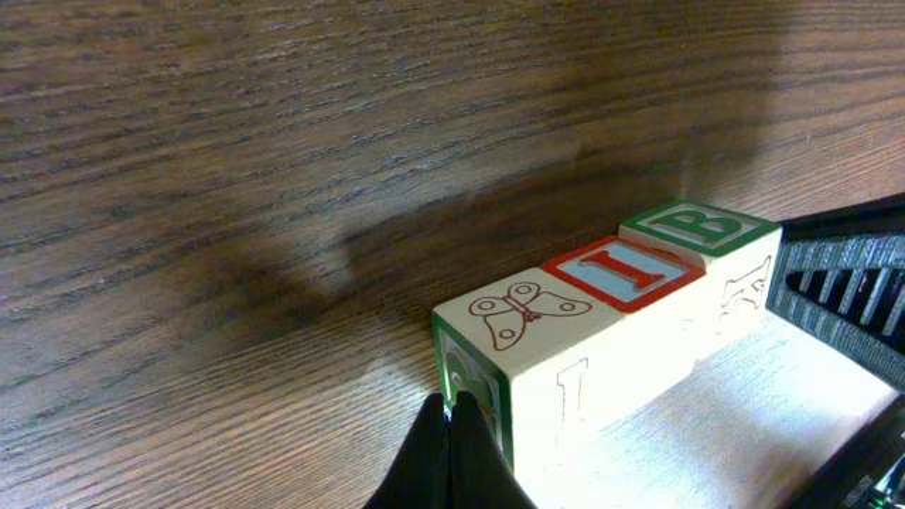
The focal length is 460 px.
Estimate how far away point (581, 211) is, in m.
0.123
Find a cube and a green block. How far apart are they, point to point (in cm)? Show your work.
Cube: at (721, 239), depth ≈ 11.6 cm
Green block: at (470, 373), depth ≈ 9.6 cm
Gap across the image ≈ 7.1 cm
Depth gap = 11.6 - 9.6 = 2.0 cm
Distance = √(gap across the image² + depth gap²) = √(7.1² + 2.0²) = 7.4 cm
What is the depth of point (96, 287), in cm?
7.1
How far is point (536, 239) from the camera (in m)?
0.117
